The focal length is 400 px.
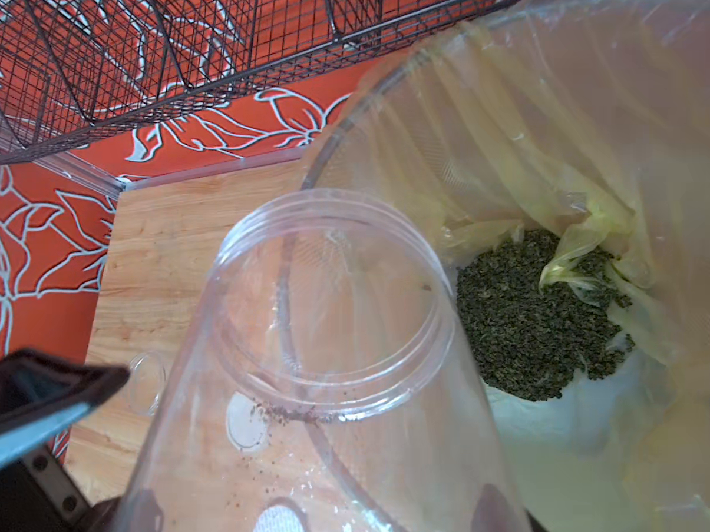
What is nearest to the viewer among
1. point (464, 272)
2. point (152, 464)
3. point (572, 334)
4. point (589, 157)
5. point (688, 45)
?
point (152, 464)

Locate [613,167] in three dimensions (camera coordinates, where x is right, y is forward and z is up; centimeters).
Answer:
(15.8, 26.5, 5.6)

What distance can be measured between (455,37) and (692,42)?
3.97 inches

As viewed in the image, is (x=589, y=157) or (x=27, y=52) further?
(x=27, y=52)

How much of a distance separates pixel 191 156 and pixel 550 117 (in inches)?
24.82

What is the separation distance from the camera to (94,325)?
29.09 inches

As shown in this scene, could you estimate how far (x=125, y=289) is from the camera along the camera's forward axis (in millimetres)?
727

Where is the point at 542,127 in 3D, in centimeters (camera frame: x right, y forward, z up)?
(11.0, 25.3, 7.7)

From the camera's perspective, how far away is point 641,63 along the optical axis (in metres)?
0.19

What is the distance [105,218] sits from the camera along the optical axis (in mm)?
828

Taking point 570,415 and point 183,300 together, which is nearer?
point 570,415

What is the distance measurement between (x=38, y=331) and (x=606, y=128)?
89.1cm

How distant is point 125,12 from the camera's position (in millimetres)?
417

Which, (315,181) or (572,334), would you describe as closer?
(315,181)

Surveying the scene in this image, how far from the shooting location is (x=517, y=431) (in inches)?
16.46

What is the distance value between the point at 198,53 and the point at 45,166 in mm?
485

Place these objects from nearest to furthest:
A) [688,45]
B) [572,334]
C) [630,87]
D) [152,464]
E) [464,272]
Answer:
[152,464] → [688,45] → [630,87] → [572,334] → [464,272]

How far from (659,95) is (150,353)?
0.71 meters

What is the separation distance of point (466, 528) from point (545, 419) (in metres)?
0.34

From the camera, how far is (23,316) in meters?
0.67

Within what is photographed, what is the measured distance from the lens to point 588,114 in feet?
0.77

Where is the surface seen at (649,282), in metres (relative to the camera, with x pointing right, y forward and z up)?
(0.246, 0.360, -0.014)

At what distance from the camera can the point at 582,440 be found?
0.40m
